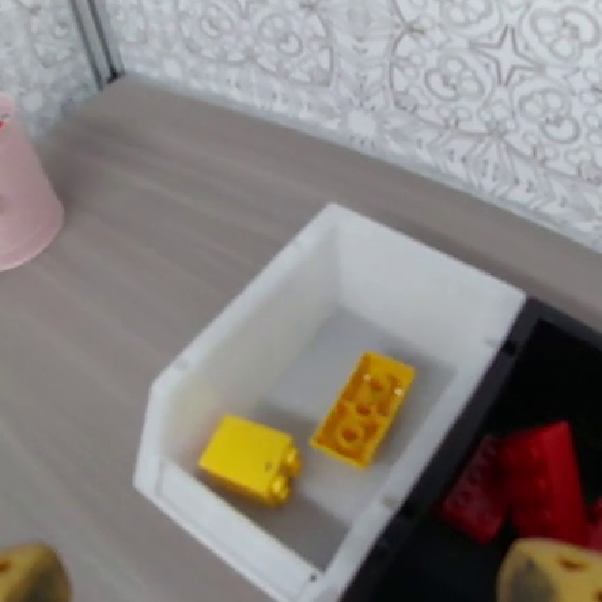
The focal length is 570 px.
Which side of the frame, left or right, would you cut away to lose the pink cup while keeping the yellow brick at pixel [252, 458]? Answer: Left
Which thirds line could the pink cup reach without crossing the centre of the frame: left or right? Answer: Left
If a loop walks image rows from top to bottom, which of the yellow brick at pixel [252, 458] or the pink cup does it hit last? Answer: The yellow brick
